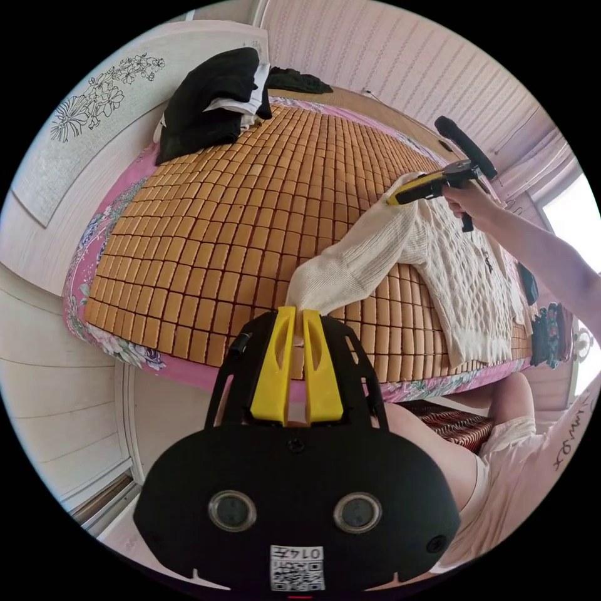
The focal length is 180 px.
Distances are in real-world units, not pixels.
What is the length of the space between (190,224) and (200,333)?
0.188m

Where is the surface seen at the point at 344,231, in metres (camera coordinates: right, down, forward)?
(0.076, -0.134, 0.293)

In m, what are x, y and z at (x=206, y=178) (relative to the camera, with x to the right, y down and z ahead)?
(-0.196, -0.265, 0.275)

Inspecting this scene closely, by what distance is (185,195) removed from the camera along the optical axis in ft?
0.853

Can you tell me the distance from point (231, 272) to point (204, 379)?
16.4cm

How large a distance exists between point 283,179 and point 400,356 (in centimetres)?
40.1

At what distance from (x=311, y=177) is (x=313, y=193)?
6.0cm

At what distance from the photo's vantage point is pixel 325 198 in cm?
30.8

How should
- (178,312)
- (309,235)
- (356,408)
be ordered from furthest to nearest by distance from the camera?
1. (309,235)
2. (178,312)
3. (356,408)

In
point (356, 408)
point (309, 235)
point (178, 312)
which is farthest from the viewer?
point (309, 235)

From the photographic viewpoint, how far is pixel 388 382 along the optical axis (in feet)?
0.818

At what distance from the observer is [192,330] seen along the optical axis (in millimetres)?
220

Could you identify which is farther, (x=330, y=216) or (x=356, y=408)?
(x=330, y=216)

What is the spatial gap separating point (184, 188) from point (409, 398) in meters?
0.618

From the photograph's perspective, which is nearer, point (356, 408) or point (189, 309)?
point (356, 408)

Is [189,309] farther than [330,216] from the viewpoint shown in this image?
No

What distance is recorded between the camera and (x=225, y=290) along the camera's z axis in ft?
0.780

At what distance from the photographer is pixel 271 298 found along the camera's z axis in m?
0.247

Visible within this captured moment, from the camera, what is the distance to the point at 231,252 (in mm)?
251

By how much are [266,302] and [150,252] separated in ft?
0.742

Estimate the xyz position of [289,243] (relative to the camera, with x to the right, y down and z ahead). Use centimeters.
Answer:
(-2.0, -10.1, 27.2)

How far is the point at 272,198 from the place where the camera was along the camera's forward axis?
288mm

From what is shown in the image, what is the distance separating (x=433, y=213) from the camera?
0.353 metres
